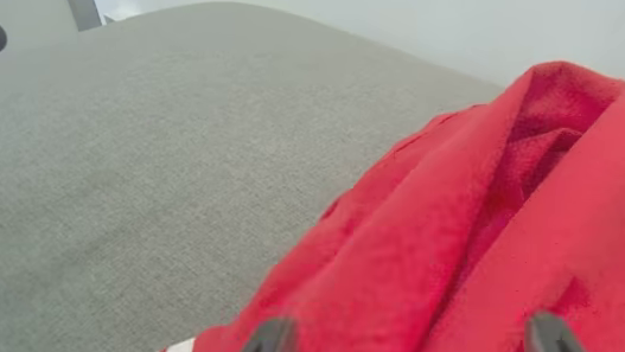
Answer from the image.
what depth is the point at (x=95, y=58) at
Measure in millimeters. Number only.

483

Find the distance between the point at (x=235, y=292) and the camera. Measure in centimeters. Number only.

26.2

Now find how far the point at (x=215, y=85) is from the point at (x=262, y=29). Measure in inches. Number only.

4.1

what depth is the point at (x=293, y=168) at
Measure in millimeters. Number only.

333

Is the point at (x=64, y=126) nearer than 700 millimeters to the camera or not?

Yes.

